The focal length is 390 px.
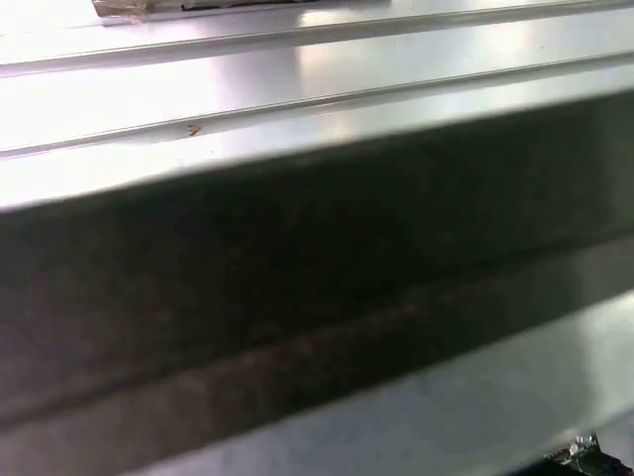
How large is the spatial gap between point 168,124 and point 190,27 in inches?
1.98

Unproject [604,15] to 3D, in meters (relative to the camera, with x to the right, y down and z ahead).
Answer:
(0.186, -0.146, 0.250)

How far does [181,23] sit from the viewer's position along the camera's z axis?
19.0cm

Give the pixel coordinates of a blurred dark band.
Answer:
[297,289]

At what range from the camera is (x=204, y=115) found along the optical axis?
187mm

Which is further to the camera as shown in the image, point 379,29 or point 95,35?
point 379,29

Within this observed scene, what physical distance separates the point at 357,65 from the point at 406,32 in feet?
0.12

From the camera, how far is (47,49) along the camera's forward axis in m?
0.17

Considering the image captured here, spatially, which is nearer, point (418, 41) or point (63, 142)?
point (63, 142)

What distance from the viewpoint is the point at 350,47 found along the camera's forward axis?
0.21 meters

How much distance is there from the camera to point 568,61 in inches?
9.44

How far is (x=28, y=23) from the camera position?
17.3 centimetres

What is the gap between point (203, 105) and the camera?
186 mm

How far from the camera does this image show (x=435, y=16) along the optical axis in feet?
0.72

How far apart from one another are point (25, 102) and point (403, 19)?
0.628ft

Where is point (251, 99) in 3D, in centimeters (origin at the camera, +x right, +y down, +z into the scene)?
(-3.1, -7.0, 19.2)

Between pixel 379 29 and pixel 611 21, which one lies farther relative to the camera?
pixel 611 21

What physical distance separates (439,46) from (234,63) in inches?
4.53
